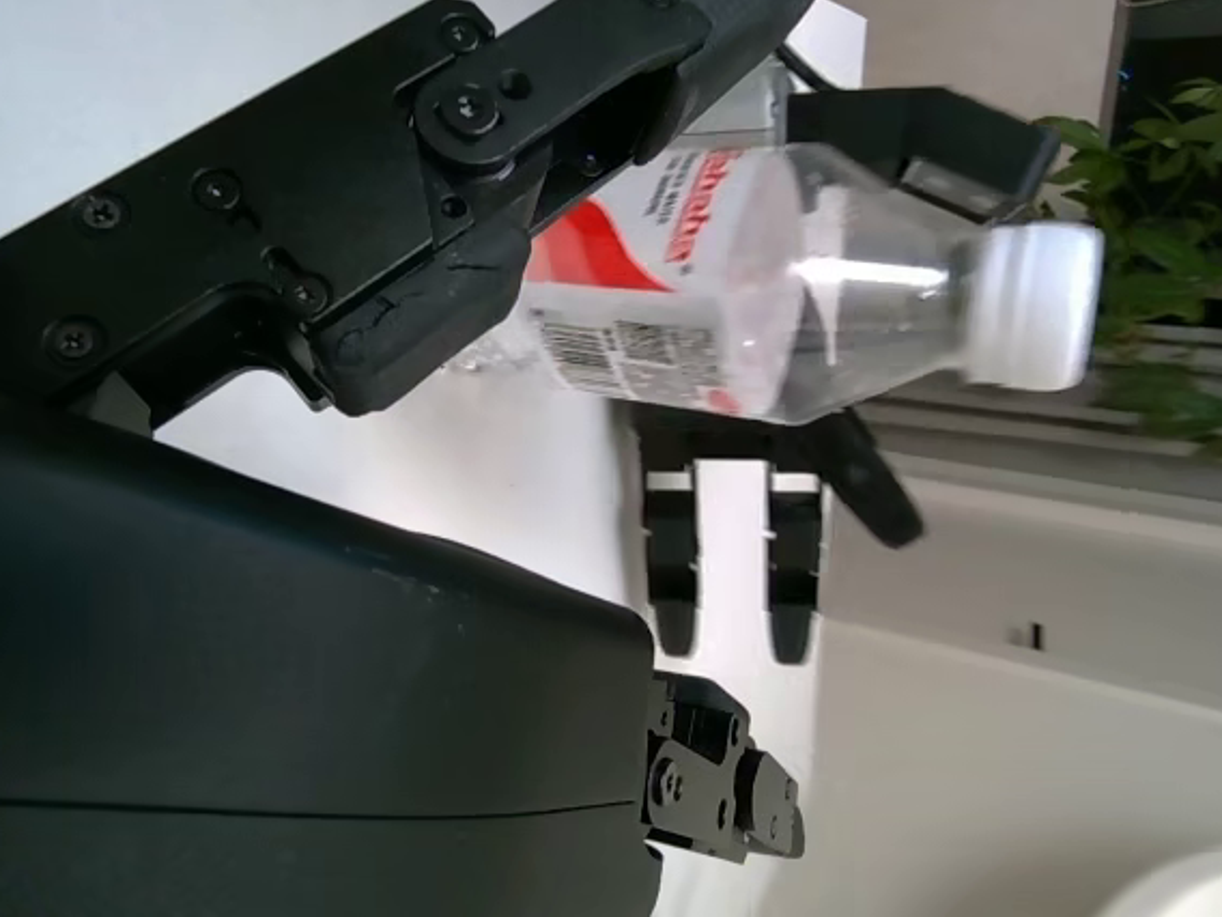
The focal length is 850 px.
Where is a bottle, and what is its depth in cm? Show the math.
Position in the image: (754, 283)
Edge pixels: (763, 418), (805, 145)
Size in pixels = sqrt((805 - 763)**2 + (418 - 145)**2) = 276 px
Physical size ~ 6.3 cm
Distance = focal length * physical size / size in pixels = 850 * 6.3 / 276 = 19.4 cm
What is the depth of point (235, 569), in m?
0.057
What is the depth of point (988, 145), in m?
0.294
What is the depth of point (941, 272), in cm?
17.4
